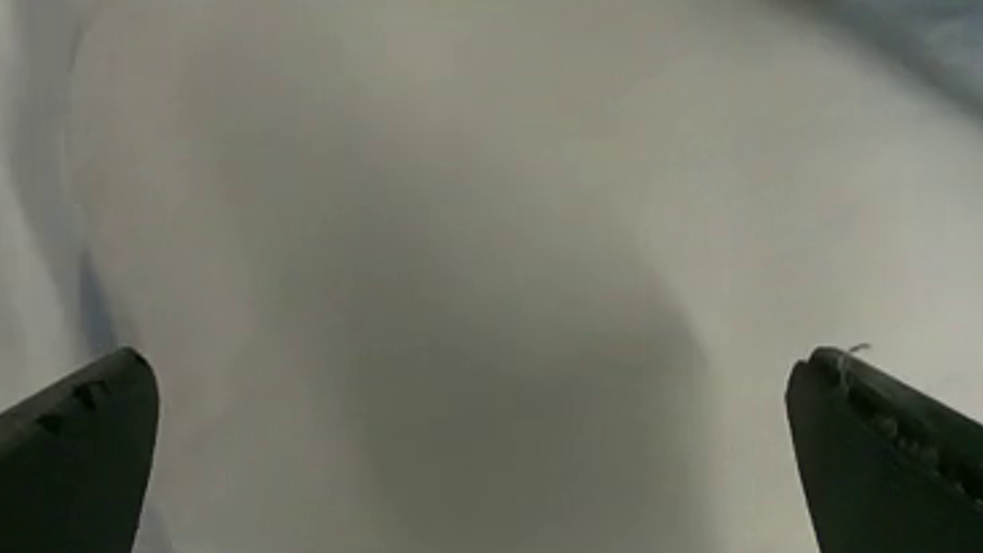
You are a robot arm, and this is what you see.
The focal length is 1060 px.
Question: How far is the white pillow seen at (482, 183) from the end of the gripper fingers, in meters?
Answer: 0.053 meters

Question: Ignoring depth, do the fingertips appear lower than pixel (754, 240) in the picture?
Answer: yes

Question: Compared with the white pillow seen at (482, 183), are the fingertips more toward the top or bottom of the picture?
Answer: bottom

